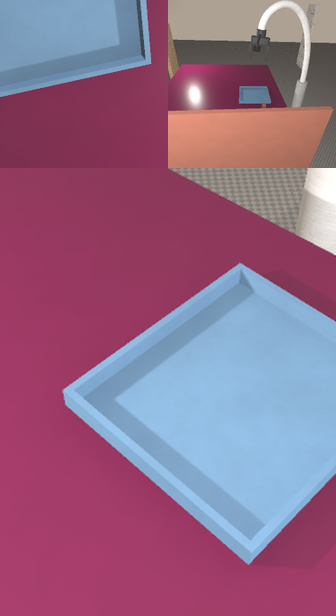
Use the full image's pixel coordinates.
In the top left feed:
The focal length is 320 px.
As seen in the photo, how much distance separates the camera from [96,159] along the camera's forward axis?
0.496 m

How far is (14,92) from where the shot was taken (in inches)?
15.86

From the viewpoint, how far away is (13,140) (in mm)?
460

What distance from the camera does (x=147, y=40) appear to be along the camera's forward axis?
15.61 inches

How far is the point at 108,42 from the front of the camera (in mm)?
409
